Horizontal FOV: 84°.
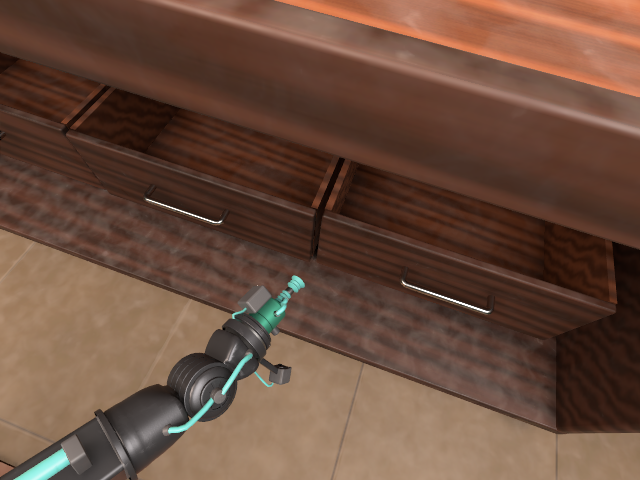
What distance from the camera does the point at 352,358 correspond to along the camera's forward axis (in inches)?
36.74

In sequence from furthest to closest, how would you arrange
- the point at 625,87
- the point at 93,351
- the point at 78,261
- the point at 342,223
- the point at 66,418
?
1. the point at 78,261
2. the point at 93,351
3. the point at 66,418
4. the point at 342,223
5. the point at 625,87

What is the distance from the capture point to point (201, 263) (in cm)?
100.2

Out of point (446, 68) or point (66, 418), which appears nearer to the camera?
point (446, 68)

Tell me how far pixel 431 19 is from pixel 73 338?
116.1 cm

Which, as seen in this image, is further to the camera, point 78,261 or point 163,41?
point 78,261

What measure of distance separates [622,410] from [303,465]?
70.4 centimetres

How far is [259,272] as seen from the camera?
1001 millimetres

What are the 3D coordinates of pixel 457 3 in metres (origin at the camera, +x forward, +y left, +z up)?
(0.248, -0.097, 0.166)

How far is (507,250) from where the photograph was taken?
3.373 feet

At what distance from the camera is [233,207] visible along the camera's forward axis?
85.9cm

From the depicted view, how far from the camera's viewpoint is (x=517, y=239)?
3.442 ft

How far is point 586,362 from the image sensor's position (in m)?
0.829

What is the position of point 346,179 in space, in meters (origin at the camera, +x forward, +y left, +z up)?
(0.899, -0.068, 0.154)

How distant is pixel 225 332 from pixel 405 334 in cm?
61.6

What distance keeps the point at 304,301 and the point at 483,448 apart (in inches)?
24.00

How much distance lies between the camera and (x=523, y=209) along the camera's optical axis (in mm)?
230

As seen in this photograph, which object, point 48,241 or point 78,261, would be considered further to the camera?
point 78,261

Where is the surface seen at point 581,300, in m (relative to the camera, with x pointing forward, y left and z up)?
(0.719, -0.533, -0.123)

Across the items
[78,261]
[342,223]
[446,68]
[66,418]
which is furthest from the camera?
[78,261]

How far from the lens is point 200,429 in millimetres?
908

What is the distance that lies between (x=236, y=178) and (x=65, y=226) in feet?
1.677

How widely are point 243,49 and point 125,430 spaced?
1.194 feet
